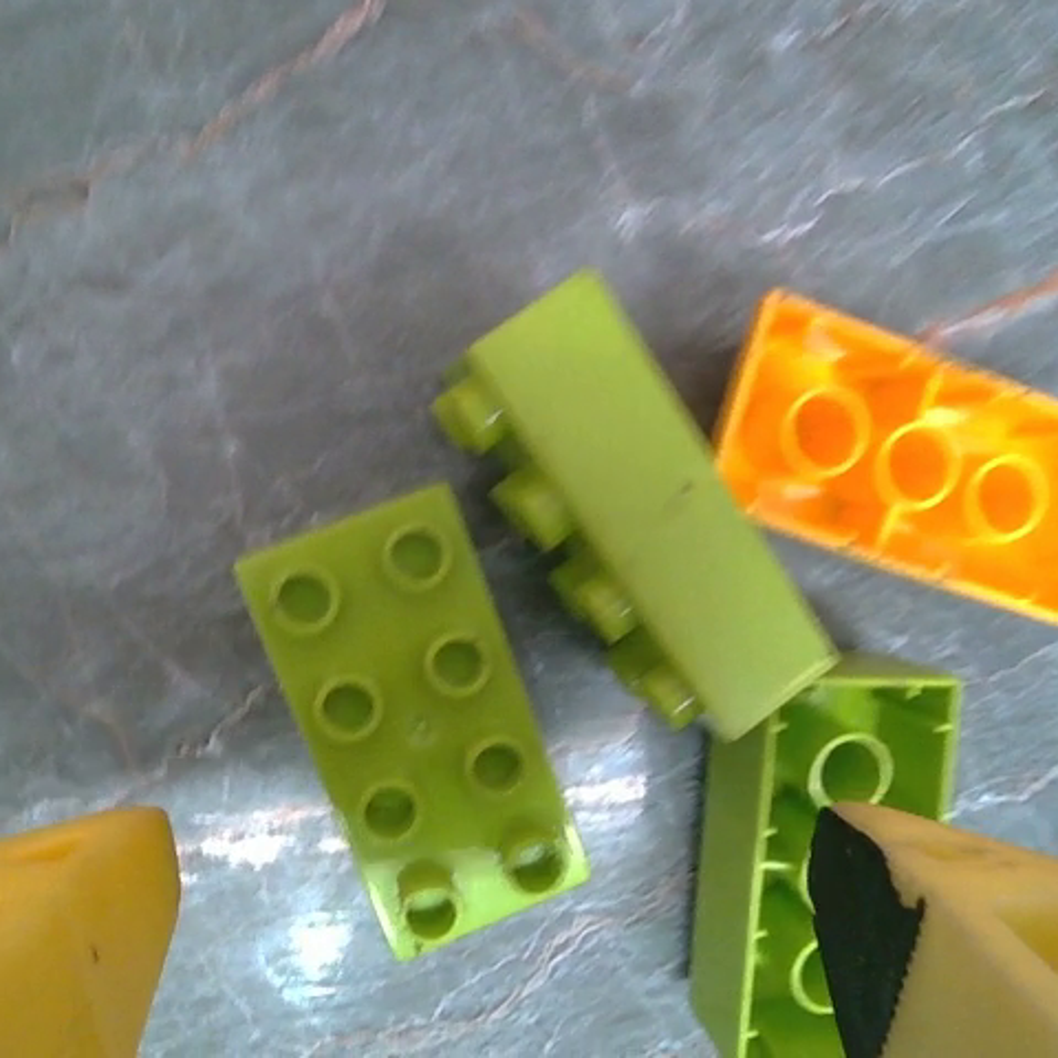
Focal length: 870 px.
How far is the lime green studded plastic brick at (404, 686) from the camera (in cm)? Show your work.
Actual size ≈ 6.3 cm
Edges: (338, 521), (498, 920)
Apparent size = √((498 - 338)² + (920 - 521)²) = 430 px
Distance = focal length × actual size / apparent size = 870 × 6.3 / 430 = 12.7 cm
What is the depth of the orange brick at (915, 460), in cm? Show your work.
Actual size ≈ 3.2 cm
Edges: (880, 564), (950, 362)
Apparent size = √((950 - 880)² + (564 - 362)²) = 214 px
Distance = focal length × actual size / apparent size = 870 × 3.2 / 214 = 13.0 cm
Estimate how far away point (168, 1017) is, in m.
0.14
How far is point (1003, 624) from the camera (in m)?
0.16
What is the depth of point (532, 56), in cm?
13.7
